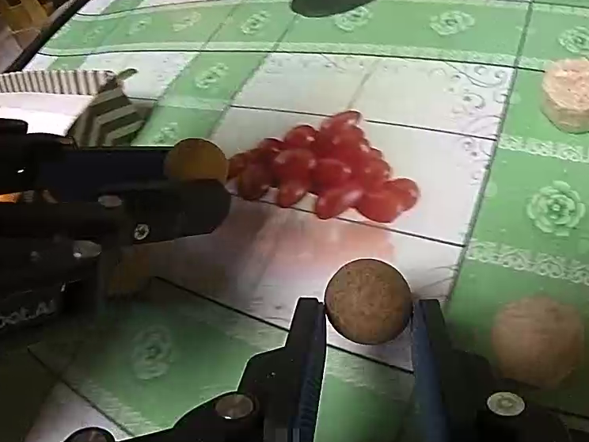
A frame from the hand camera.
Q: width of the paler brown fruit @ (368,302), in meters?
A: Around 0.023 m.
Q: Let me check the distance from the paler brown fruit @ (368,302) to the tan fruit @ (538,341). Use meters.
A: Around 0.047 m.
